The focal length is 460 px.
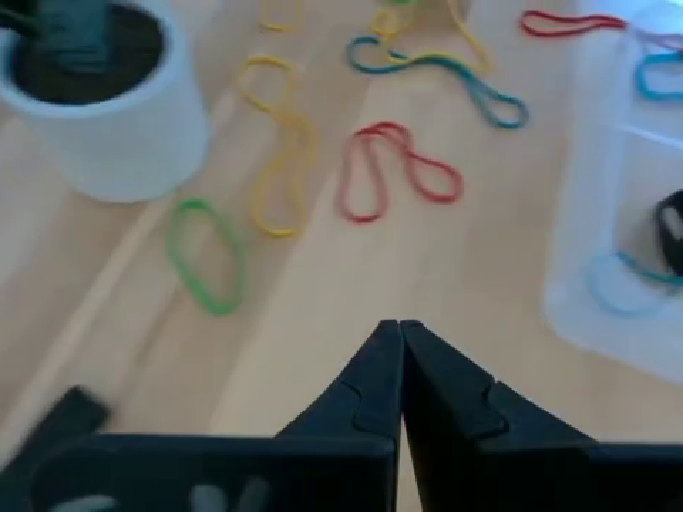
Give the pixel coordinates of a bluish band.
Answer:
(673, 286)

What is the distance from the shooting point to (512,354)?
0.809 ft

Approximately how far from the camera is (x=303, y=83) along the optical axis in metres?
0.329

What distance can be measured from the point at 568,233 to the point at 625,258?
0.035 m

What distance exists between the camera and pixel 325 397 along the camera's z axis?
0.223ft

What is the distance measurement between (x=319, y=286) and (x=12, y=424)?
0.536ft

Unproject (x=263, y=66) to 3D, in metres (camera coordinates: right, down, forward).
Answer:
(-0.056, -0.138, 0.336)

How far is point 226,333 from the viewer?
0.799 ft

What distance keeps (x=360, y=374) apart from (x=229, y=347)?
0.178m

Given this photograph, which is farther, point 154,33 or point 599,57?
point 599,57

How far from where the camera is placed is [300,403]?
22.9 centimetres

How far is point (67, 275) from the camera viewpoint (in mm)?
254

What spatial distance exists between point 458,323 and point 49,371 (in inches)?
8.43

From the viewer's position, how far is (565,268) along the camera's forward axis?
0.887 ft

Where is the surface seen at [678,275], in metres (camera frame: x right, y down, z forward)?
(0.196, 0.011, 0.265)

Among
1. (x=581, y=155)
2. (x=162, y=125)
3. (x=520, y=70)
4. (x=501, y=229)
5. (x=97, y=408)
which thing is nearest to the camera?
(x=97, y=408)

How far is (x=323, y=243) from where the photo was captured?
0.890 ft
